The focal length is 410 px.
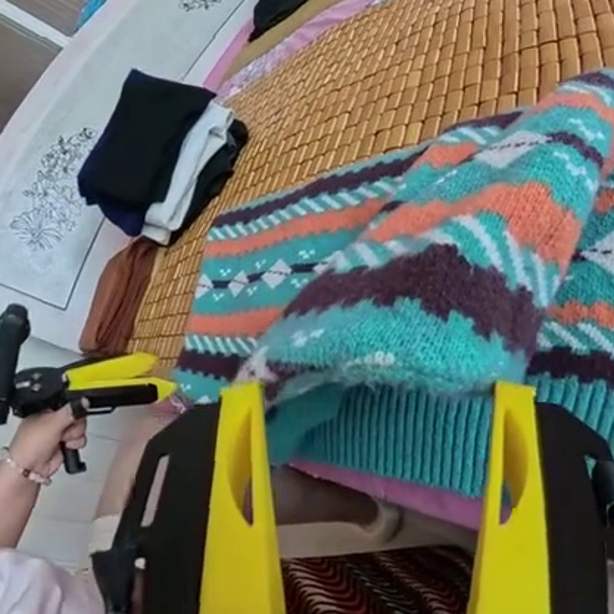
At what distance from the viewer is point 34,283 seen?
3.923 feet

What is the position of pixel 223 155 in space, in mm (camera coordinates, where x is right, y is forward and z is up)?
(-184, 866, 326)

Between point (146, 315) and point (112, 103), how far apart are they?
92.2 centimetres

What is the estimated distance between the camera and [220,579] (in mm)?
62

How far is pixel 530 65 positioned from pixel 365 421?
448 millimetres

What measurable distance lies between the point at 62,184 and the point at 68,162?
0.257 ft

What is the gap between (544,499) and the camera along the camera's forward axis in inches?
2.63

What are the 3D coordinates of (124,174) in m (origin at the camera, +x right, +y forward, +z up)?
(-0.395, 0.842, 0.291)

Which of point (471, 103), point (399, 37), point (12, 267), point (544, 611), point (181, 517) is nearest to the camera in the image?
point (544, 611)

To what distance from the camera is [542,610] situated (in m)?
0.047

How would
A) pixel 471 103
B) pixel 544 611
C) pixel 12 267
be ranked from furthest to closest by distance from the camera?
1. pixel 12 267
2. pixel 471 103
3. pixel 544 611

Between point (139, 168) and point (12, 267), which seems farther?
point (12, 267)

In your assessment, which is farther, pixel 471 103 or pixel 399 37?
pixel 399 37

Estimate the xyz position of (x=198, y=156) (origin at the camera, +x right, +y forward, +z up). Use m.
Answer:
(-0.233, 0.844, 0.317)

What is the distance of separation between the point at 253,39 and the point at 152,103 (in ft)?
2.929

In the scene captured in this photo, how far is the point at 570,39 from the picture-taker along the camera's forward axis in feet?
1.225

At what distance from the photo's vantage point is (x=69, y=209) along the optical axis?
126.2 cm

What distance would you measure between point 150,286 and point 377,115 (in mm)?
643

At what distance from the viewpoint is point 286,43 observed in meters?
1.143

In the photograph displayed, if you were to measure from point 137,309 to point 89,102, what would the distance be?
2.925 ft

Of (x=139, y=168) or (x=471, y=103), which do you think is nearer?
(x=471, y=103)

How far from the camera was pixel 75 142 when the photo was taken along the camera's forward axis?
127.2 centimetres

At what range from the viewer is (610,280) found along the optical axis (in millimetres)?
229
